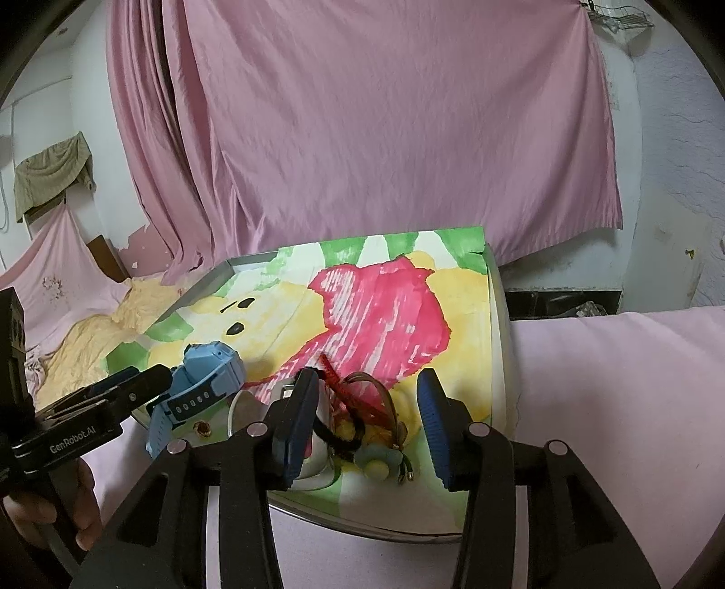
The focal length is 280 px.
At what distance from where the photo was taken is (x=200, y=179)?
86.9cm

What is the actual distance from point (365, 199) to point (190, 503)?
89.4 centimetres

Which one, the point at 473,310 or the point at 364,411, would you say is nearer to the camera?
the point at 364,411

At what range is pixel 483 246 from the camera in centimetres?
24.6

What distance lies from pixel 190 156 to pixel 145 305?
0.948 metres

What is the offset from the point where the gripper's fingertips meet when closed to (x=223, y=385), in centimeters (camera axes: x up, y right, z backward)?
(-2.0, -10.0, -4.3)

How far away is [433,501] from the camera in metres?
0.107

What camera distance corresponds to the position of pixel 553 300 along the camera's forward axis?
106.1 cm

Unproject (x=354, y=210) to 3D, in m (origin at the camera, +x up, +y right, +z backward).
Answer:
(0.308, -0.034, -0.869)

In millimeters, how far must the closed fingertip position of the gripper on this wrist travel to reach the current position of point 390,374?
62

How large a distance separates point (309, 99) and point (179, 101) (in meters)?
0.566

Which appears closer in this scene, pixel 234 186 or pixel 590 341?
pixel 590 341

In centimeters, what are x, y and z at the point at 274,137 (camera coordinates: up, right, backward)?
(55.5, -29.7, -77.0)

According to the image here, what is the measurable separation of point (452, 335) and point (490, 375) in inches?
1.86

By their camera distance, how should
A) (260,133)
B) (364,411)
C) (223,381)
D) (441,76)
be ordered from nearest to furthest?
(364,411) < (223,381) < (441,76) < (260,133)

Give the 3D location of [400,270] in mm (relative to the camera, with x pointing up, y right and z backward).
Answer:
(33, 35, -267)

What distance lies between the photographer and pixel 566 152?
603mm

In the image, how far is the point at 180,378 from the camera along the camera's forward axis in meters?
0.176

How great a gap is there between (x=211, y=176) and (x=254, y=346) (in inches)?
37.00

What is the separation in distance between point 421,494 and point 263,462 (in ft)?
0.288

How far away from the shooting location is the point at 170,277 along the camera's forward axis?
142.1cm

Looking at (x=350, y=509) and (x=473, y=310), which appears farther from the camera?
(x=473, y=310)

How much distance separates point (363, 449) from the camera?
4.88 inches

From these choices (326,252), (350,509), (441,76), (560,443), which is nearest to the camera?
(560,443)

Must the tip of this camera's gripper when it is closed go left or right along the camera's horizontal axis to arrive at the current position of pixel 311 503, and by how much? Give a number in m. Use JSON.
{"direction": "left", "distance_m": 0.029}

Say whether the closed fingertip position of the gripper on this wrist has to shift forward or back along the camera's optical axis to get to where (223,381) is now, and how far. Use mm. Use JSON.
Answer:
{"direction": "forward", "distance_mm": 43}

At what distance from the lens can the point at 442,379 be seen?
0.568 feet
